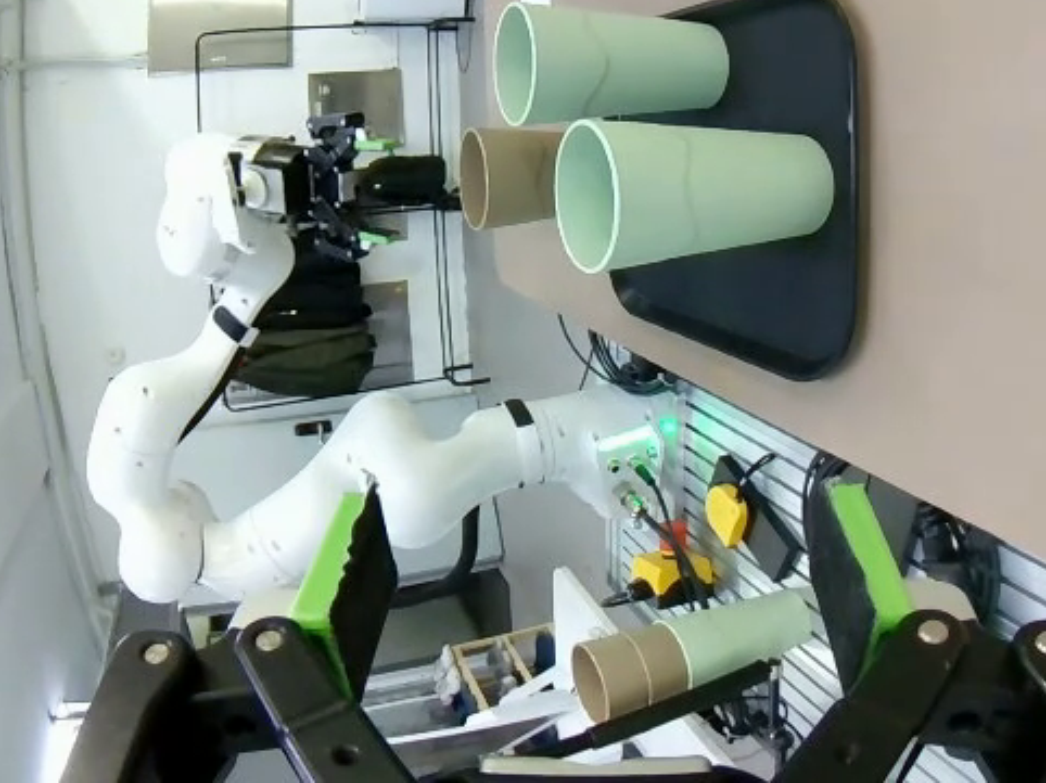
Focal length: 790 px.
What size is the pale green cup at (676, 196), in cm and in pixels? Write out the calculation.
Real span ≈ 17.2 cm
Opposite edges: (556, 196), (832, 196)
Span in pixels = 832 − 556 = 276 px
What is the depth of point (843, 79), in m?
0.454
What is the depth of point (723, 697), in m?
0.678
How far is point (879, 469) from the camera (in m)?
0.461
